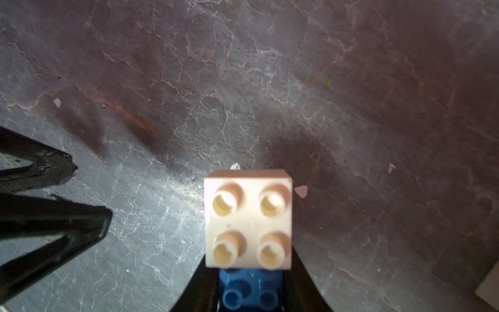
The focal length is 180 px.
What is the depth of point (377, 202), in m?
0.118
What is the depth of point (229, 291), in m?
0.065
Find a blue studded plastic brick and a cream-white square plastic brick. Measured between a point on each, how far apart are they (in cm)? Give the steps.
Blue studded plastic brick: pixel (250, 287), depth ≈ 6.7 cm
Cream-white square plastic brick: pixel (248, 197), depth ≈ 6.2 cm
Difference in the image plane ≈ 3.3 cm
Depth difference = 6.7 - 6.2 = 0.5 cm
Distance = √(difference in the image plane² + depth difference²) = √(3.3² + 0.5²) = 3.3 cm
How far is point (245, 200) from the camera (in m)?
0.062
